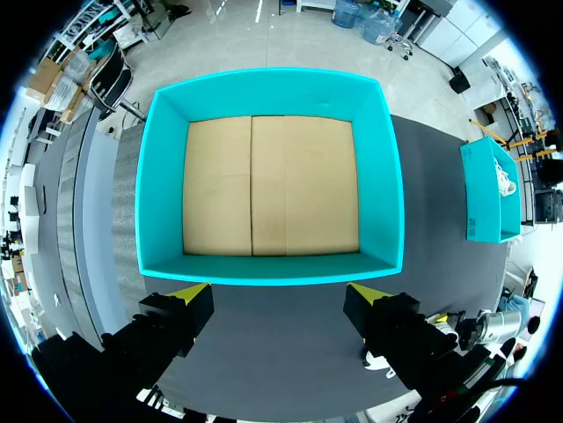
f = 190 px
The range from the camera to the spot at pixel column 386, row 183 is 242 mm.
From the look of it, the spot at pixel column 264, row 278 is 212 mm from the camera.
The 3D distance between the spot at pixel column 266, row 249 and the spot at pixel column 386, row 183 comes to 237 mm.
The distance between the lens and the spot at pixel column 344, row 242 is 347 mm.
A straight line from the spot at pixel column 251, row 149 to the spot at pixel column 407, row 290 would be 483 mm long.
